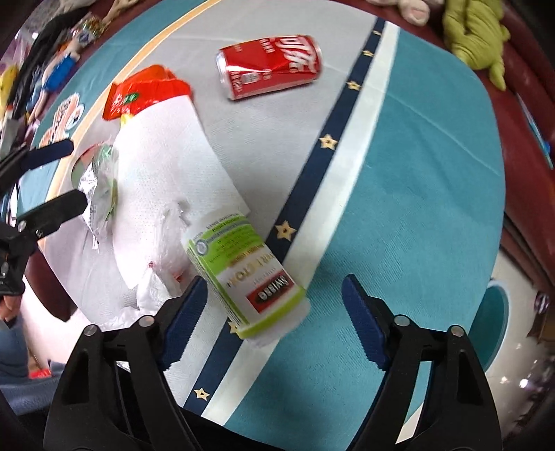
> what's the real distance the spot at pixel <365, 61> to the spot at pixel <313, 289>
The real-world distance between the spot at pixel <365, 61> and the spot at pixel <313, 289> is approximately 27.8 cm.
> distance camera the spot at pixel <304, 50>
In camera coordinates, the spot at pixel <304, 50> has a depth of 14.4 cm.
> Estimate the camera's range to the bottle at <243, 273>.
From the viewpoint of this photo, the bottle at <243, 273> is 12.1 cm away.
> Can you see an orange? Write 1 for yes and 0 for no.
0
